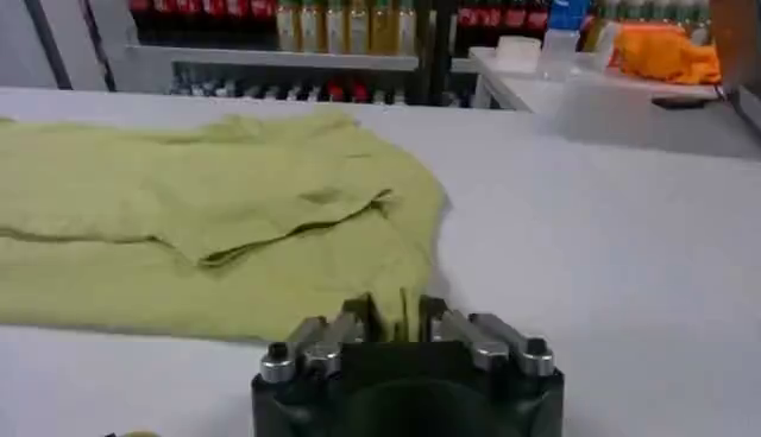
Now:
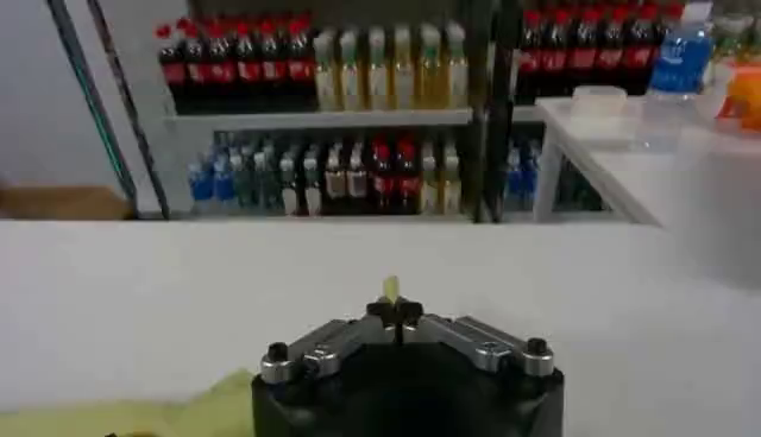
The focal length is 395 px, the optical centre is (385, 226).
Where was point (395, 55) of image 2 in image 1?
[351, 1]
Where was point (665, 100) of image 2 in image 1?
[559, 37]
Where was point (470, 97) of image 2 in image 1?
[416, 47]
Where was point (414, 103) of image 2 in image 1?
[367, 49]
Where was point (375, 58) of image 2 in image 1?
[332, 3]
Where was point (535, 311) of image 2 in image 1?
[428, 143]
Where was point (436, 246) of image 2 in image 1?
[365, 114]
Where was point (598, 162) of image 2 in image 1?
[509, 87]
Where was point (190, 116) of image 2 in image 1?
[153, 46]
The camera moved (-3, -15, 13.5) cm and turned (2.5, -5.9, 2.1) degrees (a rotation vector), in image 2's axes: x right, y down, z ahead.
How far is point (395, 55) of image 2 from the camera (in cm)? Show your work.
In image 1: (351, 1)
Lens distortion: small
With the camera's turn undone = (351, 1) rotated by (-2.5, 5.9, -2.1) degrees = (384, 25)
Shift in y = 25 - 55 = -30 px
Pixels from centre = 25 - 226 = -201 px
Depth = (focal length * move down - pixels from centre * move ahead) / shift = (395 * (-15) - (-201) * 13.5) / (-30) = (-5925 - (-2713.5)) / (-30) = -3211.5 / (-30) = 107.0 cm
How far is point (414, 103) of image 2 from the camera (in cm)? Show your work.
In image 1: (367, 49)
Lens distortion: small
With the camera's turn undone = (367, 49) rotated by (-2.5, 5.9, -2.1) degrees = (402, 69)
Shift in y = 69 - 103 = -34 px
Pixels from centre = 69 - 226 = -157 px
Depth = (focal length * move down - pixels from centre * move ahead) / shift = (395 * (-15) - (-157) * 13.5) / (-34) = (-5925 - (-2119.5)) / (-34) = -3805.5 / (-34) = 111.9 cm
